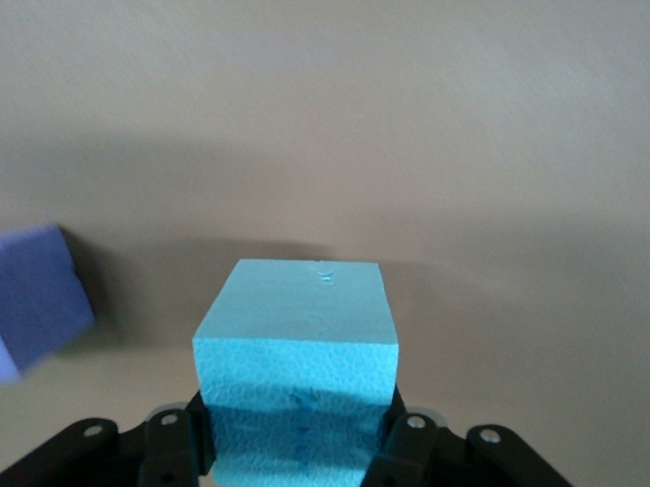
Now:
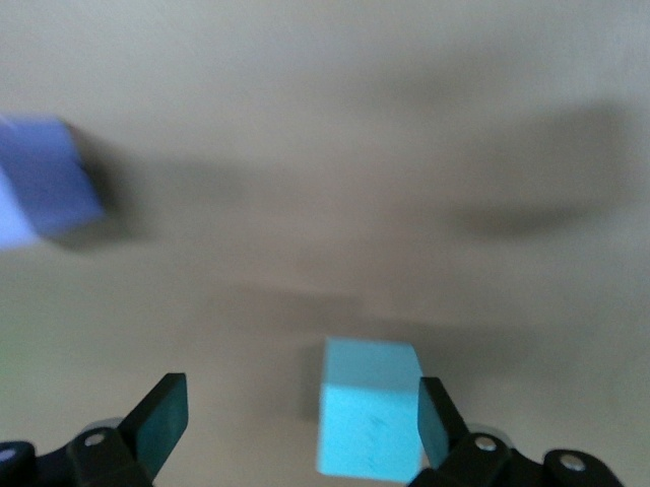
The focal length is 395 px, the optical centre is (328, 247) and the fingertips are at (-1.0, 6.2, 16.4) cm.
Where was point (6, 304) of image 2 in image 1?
out of view
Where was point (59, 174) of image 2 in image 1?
[51, 289]
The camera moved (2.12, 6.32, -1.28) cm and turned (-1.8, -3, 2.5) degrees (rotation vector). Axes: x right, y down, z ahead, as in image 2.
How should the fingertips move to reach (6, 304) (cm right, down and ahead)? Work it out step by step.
In image 1: out of view, so can't triangulate
Depth by eye ≈ 28.0 cm
Right of the camera ≈ -23.1 cm
Down from the camera ≈ 4.1 cm
Offset = (right, down, depth) - fingertips = (-23.1, 4.1, 28.0) - (-1.0, 6.2, 16.4) = (-22.1, -2.1, 11.6) cm
Would closing now pinch that exact spot? no
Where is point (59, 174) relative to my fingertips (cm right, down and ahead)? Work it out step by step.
In image 1: (51, 289)
Lens distortion: small
Without the rotation = (51, 289) rotated by (1.8, 3, -2.5) degrees = (83, 286)
Parallax in y = 286 - 174 = 112 px
Pixels from centre = 286 - 247 = 39 px
Depth = (focal length · move down - pixels from centre · move ahead) / parallax = (395 · 6.32 - 39 · (-1.28)) / 112 = (2496.4 - (-49.92)) / 112 = 2546.32 / 112 = 22.7 cm
Right of the camera ≈ -15.6 cm
Down from the camera ≈ -4.3 cm
Offset = (right, down, depth) - fingertips = (-15.6, -4.3, 22.7) - (-1.0, 6.2, 16.4) = (-14.6, -10.5, 6.3) cm
Would closing now pinch that exact spot? no
